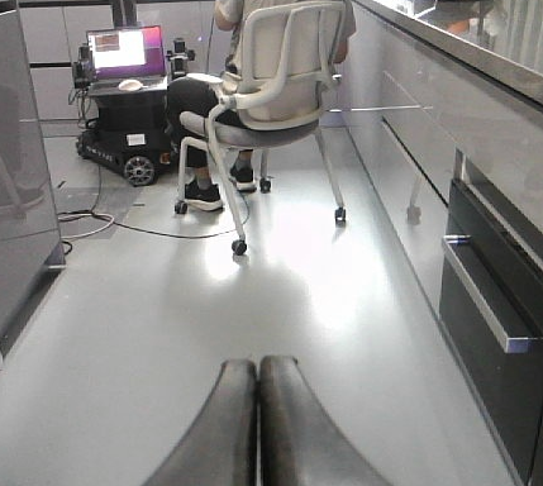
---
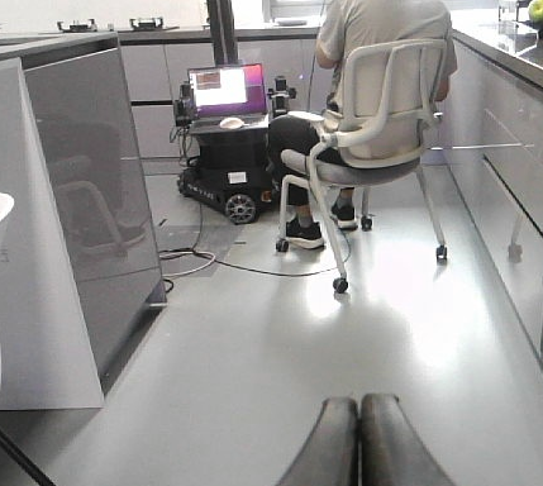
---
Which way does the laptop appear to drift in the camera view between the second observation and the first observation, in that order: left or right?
Left.
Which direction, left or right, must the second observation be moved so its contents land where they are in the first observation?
Left.
